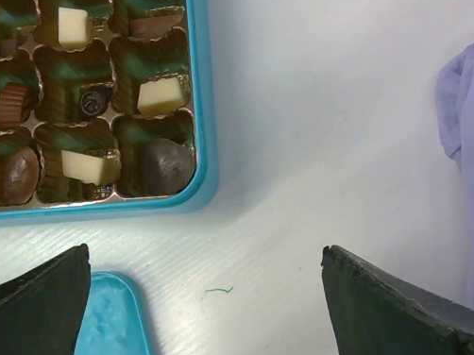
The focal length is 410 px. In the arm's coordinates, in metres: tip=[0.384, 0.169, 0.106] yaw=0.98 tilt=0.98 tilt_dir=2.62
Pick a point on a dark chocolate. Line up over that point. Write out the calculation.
Dark chocolate: pixel (167, 161)
Where the gripper would land: (222, 249)
Offset right in the picture ≈ -0.030 m
Offset up in the picture ≈ 0.050 m
Picture right, in the arm's axes = (cos(yaw), sin(yaw)) = (cos(0.98), sin(0.98)) = (0.557, 0.830)
Picture up, in the arm's axes = (-sin(yaw), cos(yaw)) = (-0.830, 0.557)
Move = offset right · picture right + offset up · picture up = -0.030 · (0.557, 0.830) + 0.050 · (-0.830, 0.557) = (-0.058, 0.003) m
New position = tip + move = (0.384, 0.169) + (-0.058, 0.003) = (0.326, 0.172) m
Length of the move = √((-0.058)² + 0.003²) = 0.058 m
Lined up before the move (within 0.02 m)? 0.058 ≥ 0.02, so no
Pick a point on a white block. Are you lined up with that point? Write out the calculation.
White block: pixel (161, 95)
Where the gripper would land: (222, 249)
Offset right in the picture ≈ -0.032 m
Offset up in the picture ≈ 0.085 m
Picture right, in the arm's axes = (cos(yaw), sin(yaw)) = (cos(0.98), sin(0.98)) = (0.557, 0.830)
Picture up, in the arm's axes = (-sin(yaw), cos(yaw)) = (-0.830, 0.557)
Move = offset right · picture right + offset up · picture up = -0.032 · (0.557, 0.830) + 0.085 · (-0.830, 0.557) = (-0.088, 0.021) m
New position = tip + move = (0.384, 0.169) + (-0.088, 0.021) = (0.296, 0.190) m
Length of the move = √((-0.088)² + 0.021²) = 0.090 m
Lined up (within 0.02 m)? 0.090 ≥ 0.02, so no
